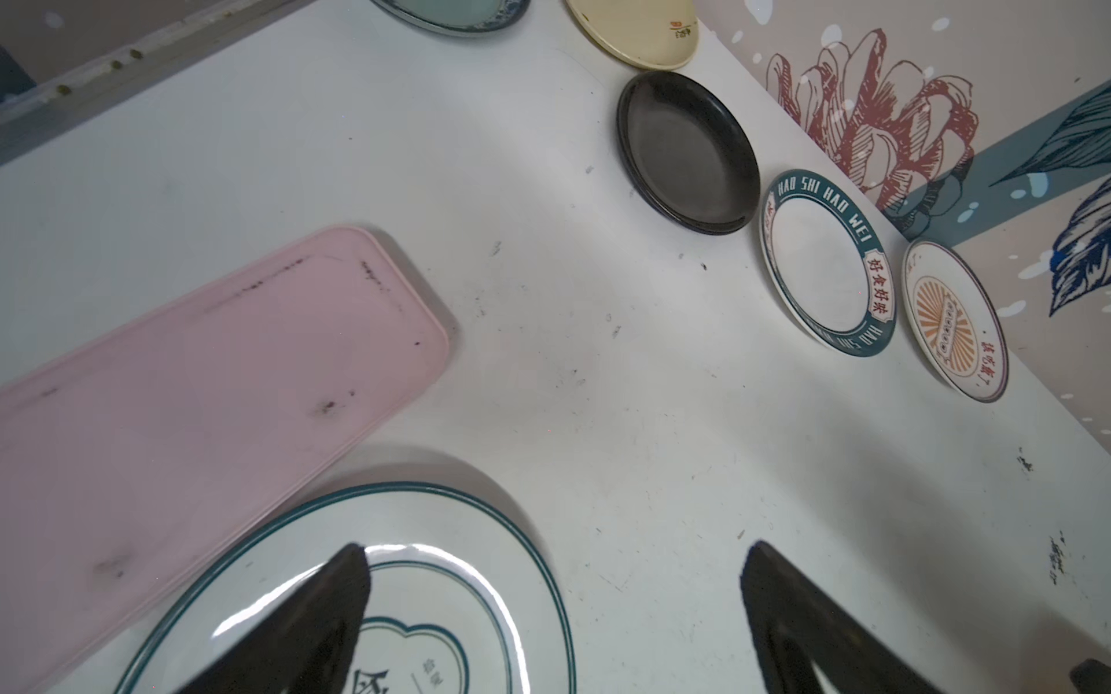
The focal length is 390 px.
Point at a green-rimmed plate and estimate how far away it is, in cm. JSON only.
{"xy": [823, 249], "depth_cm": 39.3}
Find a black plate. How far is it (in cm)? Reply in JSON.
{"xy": [688, 157], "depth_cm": 35.6}
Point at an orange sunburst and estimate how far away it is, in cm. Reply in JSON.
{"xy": [939, 312], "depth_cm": 44.7}
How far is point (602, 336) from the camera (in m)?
0.271
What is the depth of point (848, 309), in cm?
38.2
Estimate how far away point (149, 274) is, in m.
0.182
